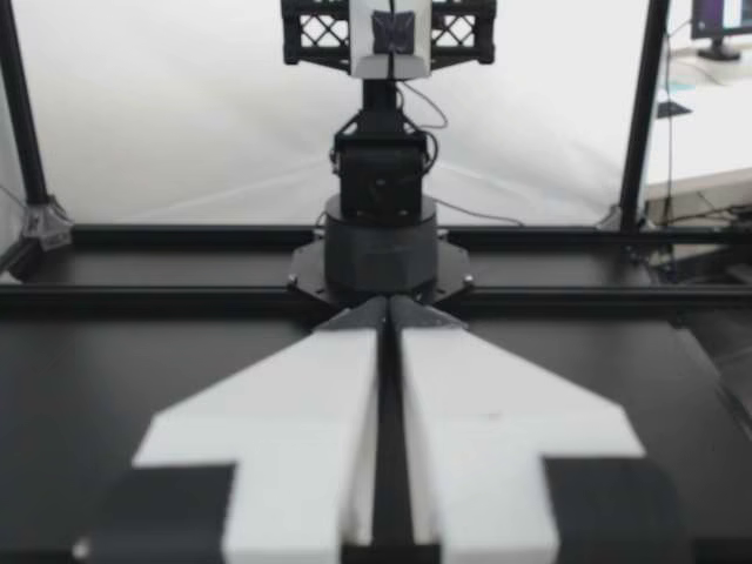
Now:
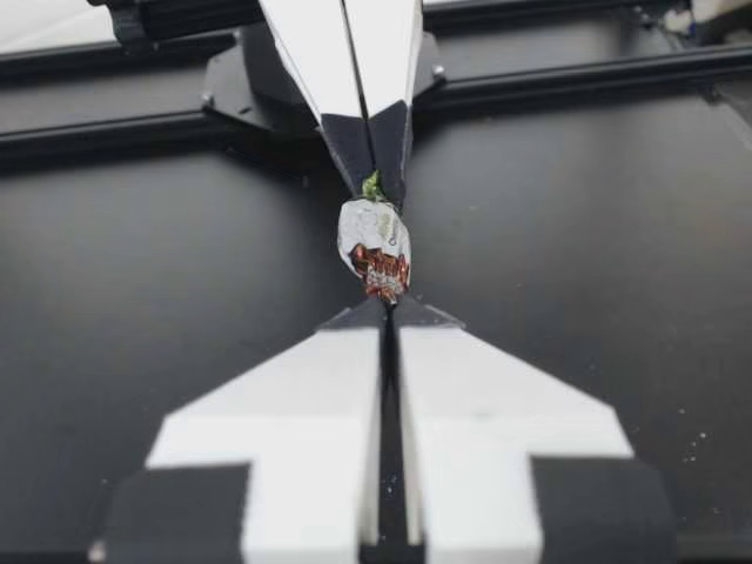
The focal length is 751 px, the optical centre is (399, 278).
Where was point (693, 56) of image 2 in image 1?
[666, 291]
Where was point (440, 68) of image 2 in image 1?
[469, 277]
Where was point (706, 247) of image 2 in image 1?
[658, 433]
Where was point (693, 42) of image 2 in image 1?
[670, 278]
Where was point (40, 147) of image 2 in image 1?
[159, 300]
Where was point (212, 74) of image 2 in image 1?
[296, 261]
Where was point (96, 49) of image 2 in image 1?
[206, 230]
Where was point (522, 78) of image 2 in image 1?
[533, 291]
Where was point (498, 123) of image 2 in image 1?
[511, 324]
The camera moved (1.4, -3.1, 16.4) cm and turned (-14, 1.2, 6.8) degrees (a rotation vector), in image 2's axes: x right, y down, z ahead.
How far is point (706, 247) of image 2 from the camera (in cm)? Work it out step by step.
Same point in image 1: (658, 433)
Lens distortion: small
Corrected for the turn = (658, 433) rotated by (14, -1.2, -6.8) degrees = (642, 217)
Disparity in x = 642 − 706 = -64 px
Pixels from centre = 642 − 399 = 243 px
Depth = (focal length × move right − pixels from centre × move ahead) ÷ disparity = (751 × 1.4 − 243 × 16.4) ÷ (-64) = (1051.4 − 3985.2) ÷ (-64) = -2933.8 ÷ (-64) = 45.8 cm
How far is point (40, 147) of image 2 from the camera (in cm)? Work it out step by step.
Same point in image 1: (159, 300)
Lens distortion: small
Corrected for the turn = (159, 300) rotated by (14, -1.2, -6.8) degrees = (130, 144)
Disparity in x = 130 − 40 = 90 px
Pixels from centre = 130 − 399 = -269 px
Depth = (focal length × move right − pixels from centre × move ahead) ÷ disparity = (751 × 1.4 − (-269) × 16.4) ÷ 90 = (1051.4 − (-4411.6)) ÷ 90 = 5463 ÷ 90 = 60.7 cm
